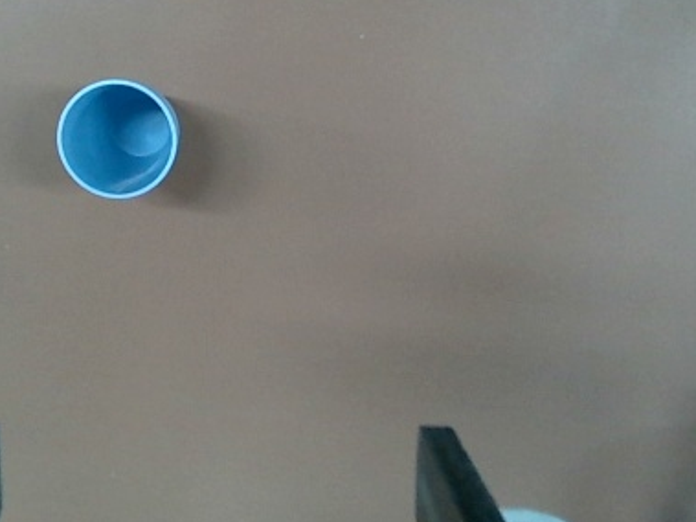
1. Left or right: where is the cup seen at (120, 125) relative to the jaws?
left
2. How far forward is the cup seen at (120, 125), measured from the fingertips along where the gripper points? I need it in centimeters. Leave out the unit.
41.8
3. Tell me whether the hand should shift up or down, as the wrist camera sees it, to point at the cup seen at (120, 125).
up
